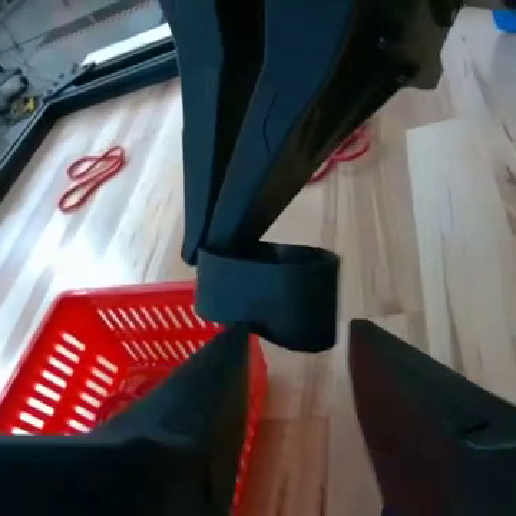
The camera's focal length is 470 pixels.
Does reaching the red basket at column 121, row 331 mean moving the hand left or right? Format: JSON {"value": "left"}
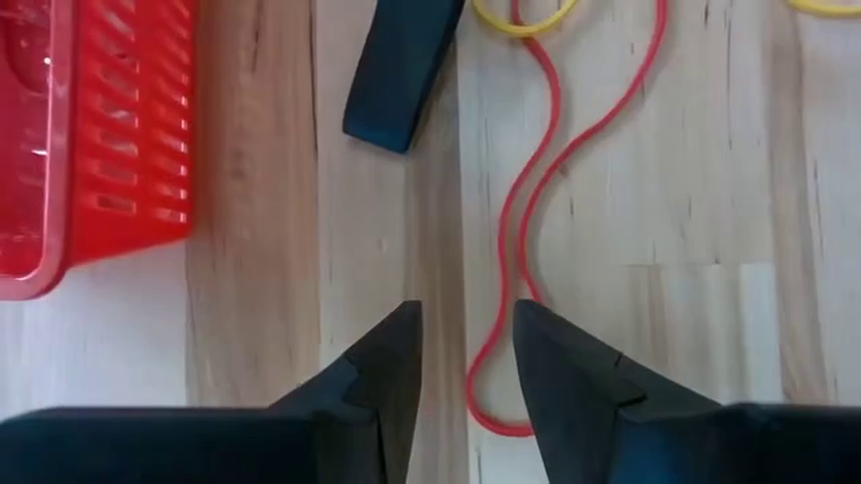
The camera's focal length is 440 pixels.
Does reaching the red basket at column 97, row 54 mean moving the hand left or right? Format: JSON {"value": "left"}
